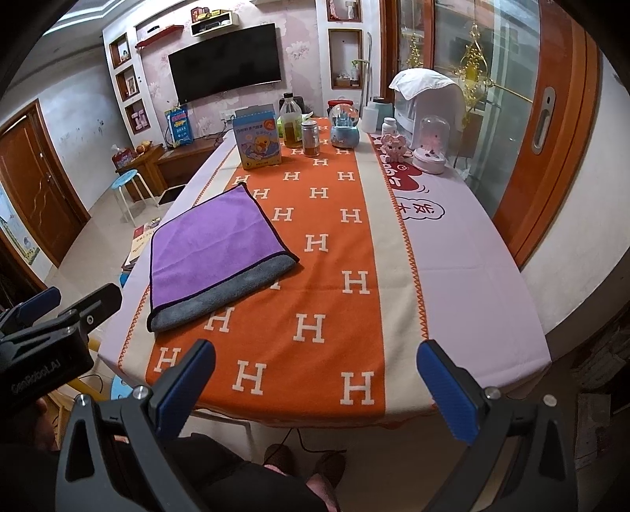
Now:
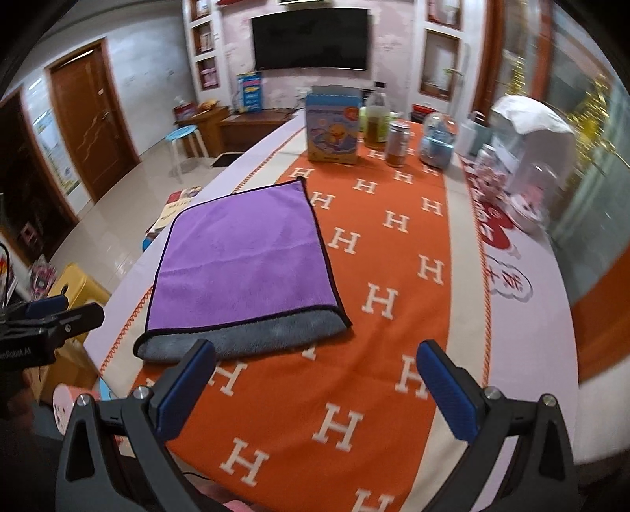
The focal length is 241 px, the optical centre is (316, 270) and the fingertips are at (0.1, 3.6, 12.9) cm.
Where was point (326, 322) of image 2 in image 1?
[281, 262]
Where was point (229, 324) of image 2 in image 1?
[214, 284]
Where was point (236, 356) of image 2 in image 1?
[225, 303]
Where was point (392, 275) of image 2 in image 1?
[322, 226]
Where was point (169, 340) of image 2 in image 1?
[173, 309]
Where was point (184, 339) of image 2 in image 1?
[184, 305]
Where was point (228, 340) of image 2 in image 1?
[216, 294]
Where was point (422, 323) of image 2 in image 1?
[352, 248]
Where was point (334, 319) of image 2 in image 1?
[286, 259]
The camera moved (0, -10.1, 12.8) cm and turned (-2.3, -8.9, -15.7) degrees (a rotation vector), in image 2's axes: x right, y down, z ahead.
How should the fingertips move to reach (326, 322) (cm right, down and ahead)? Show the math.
Same point in image 1: (281, 262)
Lens distortion: small
Without the rotation = (281, 262) rotated by (2.3, 8.9, 15.7) degrees = (323, 248)
Shift in y = 248 - 322 = -74 px
Pixels from centre = 248 - 270 = -22 px
Depth = (focal length · move down - pixels from centre · move ahead) / shift = (241 · (-10.1) - (-22) · 12.8) / (-74) = (-2434.1 - (-281.6)) / (-74) = -2152.5 / (-74) = 29.1 cm
Right of the camera ≈ 1.3 cm
Down from the camera ≈ 6.4 cm
Offset = (right, down, depth) - fingertips = (1.3, 6.4, 29.1) - (0.1, 3.6, 12.9) = (1.2, 2.8, 16.2) cm
Between the fingers? no
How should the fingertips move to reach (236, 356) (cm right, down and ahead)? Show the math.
Same point in image 1: (225, 303)
Lens distortion: too large to triangulate
Depth by eye ≈ 27.0 cm
Right of the camera ≈ -9.7 cm
Down from the camera ≈ 10.5 cm
Offset = (right, down, depth) - fingertips = (-9.7, 10.5, 27.0) - (0.1, 3.6, 12.9) = (-9.8, 6.9, 14.1) cm
Between the fingers? no
